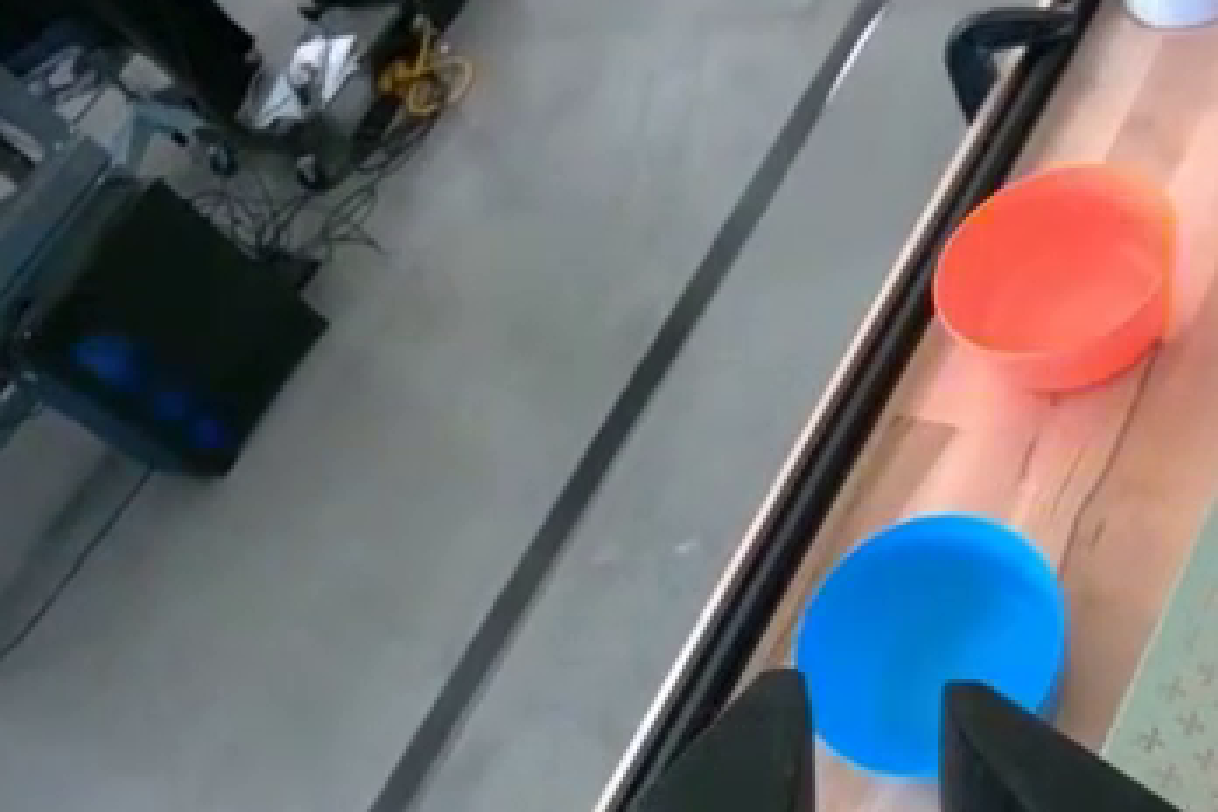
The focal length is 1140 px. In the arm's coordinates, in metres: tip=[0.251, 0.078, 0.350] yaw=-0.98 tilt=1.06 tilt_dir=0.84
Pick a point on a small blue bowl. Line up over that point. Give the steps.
Small blue bowl: pixel (936, 607)
Spot straight below the gripper: below the picture
Gap right in the picture: about -0.079 m
Gap up in the picture: about 0.239 m
Picture right, in the arm's axes = (cos(yaw), sin(yaw)) = (cos(-0.98), sin(-0.98)) = (0.557, -0.830)
Picture up, in the arm's axes = (-sin(yaw), cos(yaw)) = (0.830, 0.557)
Move = gap right * picture right + gap up * picture up = -0.079 * (0.557, -0.830) + 0.239 * (0.830, 0.557) = (0.154, 0.199) m
Target = tip + move = (0.251, 0.078) + (0.154, 0.199) = (0.405, 0.277) m
Distance to move = sqrt(0.154^2 + 0.199^2) = 0.252 m
Lined up to begin with (within 0.02 m)? 0.252 >= 0.02, so no
